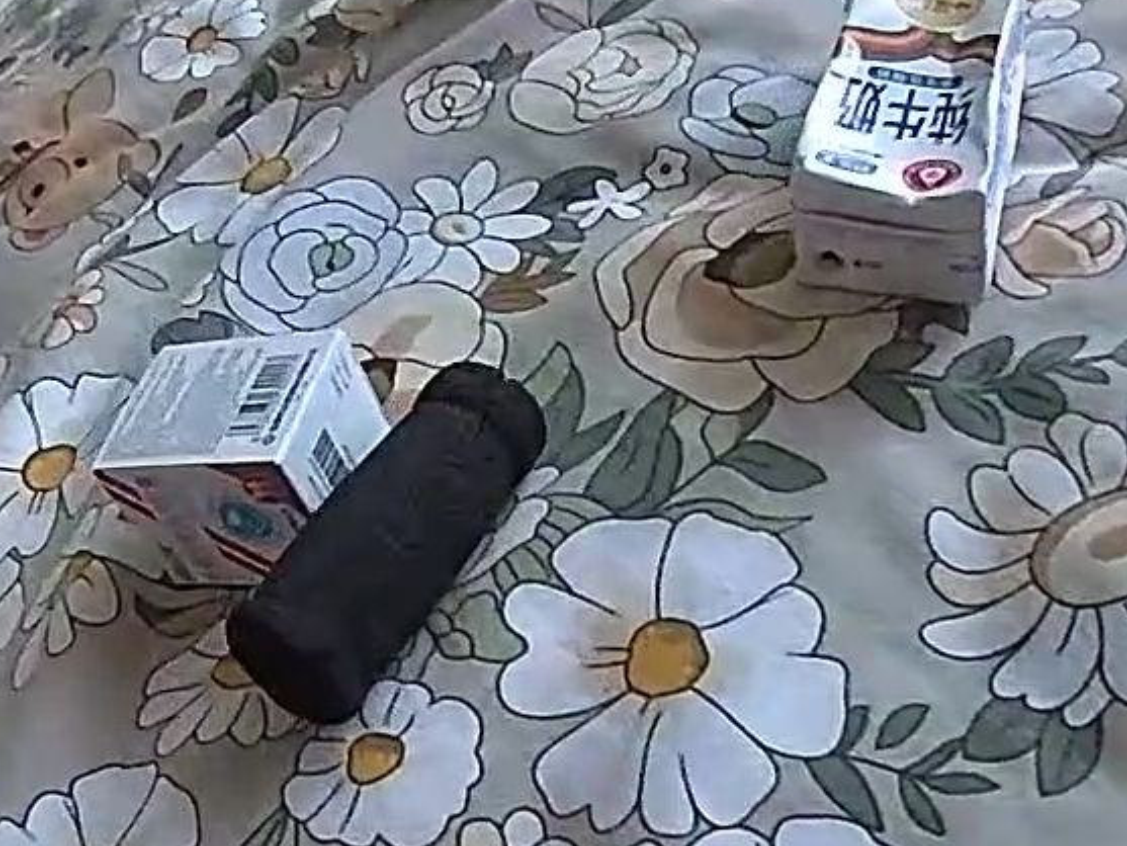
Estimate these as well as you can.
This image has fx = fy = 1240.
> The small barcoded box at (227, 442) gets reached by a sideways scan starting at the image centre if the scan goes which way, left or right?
left
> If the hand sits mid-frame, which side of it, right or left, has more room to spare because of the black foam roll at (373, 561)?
right
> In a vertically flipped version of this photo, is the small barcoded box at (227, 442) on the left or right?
left
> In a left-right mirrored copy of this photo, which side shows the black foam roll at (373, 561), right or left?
right
